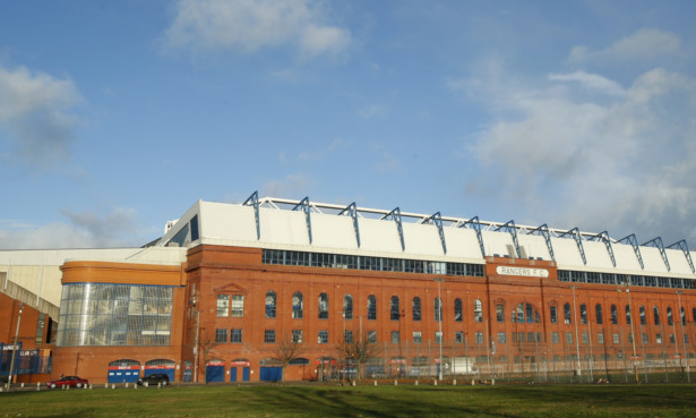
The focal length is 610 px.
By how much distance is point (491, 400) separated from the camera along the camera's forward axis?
1282 inches

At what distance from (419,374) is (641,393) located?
46.2 meters

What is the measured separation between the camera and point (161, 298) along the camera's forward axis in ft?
259

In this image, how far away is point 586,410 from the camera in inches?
1000

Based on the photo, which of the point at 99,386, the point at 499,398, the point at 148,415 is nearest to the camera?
the point at 148,415

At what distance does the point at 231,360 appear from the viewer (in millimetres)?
75200

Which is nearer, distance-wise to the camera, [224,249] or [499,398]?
[499,398]

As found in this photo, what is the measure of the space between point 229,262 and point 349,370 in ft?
67.3

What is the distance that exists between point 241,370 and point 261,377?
105 inches

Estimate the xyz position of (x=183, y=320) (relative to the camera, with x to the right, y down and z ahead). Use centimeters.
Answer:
(-2087, 1413, 7914)

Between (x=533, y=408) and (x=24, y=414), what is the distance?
2292 cm

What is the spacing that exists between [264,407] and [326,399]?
233 inches

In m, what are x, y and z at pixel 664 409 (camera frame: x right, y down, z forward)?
(12.99, 8.22, 24.97)

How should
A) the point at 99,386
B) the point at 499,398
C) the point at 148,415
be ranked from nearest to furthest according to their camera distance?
the point at 148,415, the point at 499,398, the point at 99,386

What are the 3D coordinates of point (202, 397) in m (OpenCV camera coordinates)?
(-9.36, 12.06, 39.94)

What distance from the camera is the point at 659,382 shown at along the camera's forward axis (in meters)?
55.7

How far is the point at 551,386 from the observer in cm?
4582

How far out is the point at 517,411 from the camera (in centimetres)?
2557

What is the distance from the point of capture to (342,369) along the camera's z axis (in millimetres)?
77159

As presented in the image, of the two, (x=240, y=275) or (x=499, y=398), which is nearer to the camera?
(x=499, y=398)

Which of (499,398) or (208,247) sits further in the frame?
(208,247)

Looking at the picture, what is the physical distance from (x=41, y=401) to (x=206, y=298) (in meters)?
38.3

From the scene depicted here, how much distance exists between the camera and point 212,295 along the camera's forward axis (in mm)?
76392
